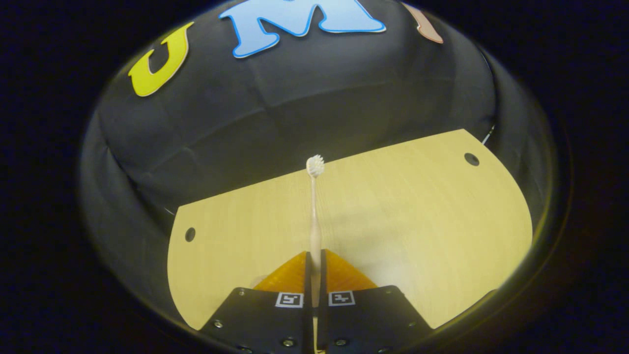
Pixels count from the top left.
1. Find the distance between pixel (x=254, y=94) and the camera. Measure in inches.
11.4in
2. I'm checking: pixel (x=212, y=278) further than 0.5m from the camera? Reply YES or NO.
NO
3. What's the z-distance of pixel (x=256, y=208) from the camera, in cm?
37.1cm
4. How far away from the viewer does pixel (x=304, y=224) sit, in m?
0.315m
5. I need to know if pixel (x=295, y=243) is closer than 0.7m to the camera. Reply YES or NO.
YES
